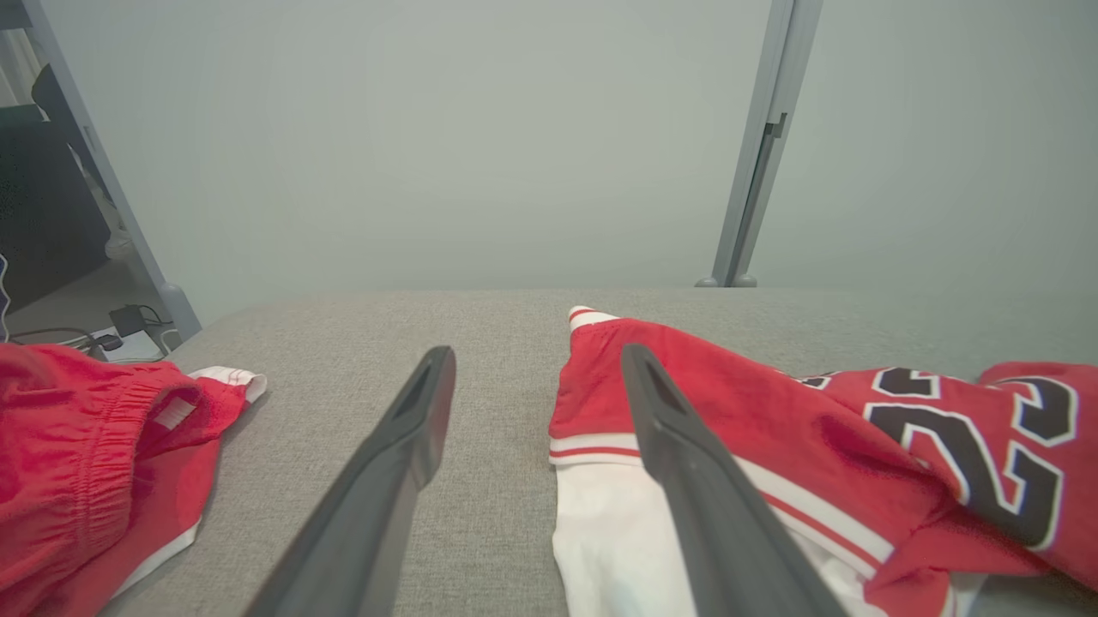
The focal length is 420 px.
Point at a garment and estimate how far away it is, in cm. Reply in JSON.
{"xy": [112, 427], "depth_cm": 17.9}
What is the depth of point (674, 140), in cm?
61.9
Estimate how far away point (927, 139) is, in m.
0.622
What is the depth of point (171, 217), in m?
0.656
